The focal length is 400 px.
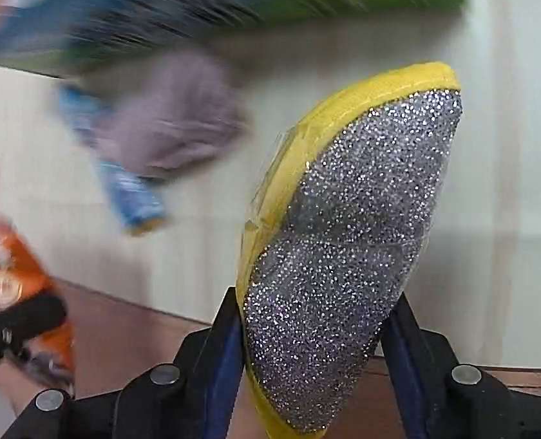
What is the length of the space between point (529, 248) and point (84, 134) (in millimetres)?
317

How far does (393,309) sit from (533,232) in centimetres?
11.7

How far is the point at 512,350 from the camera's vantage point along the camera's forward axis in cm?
17.0

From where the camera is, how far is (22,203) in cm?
37.5

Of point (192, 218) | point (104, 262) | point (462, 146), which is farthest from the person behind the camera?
point (104, 262)

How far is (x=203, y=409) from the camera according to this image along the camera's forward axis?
0.07 meters

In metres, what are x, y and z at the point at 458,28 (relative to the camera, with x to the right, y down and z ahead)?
(0.093, -0.097, 0.167)

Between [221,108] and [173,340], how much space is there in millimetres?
165

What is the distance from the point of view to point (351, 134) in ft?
0.29

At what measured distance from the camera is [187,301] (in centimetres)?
26.2

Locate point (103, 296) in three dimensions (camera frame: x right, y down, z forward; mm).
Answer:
(-140, 65, 308)

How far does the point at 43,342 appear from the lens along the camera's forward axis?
6.83 inches

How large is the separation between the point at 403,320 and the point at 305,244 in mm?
31

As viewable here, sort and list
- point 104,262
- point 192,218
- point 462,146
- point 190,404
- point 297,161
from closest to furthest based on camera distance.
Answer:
point 190,404
point 297,161
point 462,146
point 192,218
point 104,262

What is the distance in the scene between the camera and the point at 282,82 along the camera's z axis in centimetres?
21.4

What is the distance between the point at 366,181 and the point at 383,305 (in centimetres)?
3.0

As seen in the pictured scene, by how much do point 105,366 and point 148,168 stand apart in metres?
0.19

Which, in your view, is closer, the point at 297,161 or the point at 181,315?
the point at 297,161

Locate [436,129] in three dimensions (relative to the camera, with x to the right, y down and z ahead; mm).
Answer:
(38, -21, 84)

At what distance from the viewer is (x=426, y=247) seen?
0.615ft

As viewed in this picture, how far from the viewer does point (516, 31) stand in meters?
0.15

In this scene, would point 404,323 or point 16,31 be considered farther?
point 16,31

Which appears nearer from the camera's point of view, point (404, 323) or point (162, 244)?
point (404, 323)
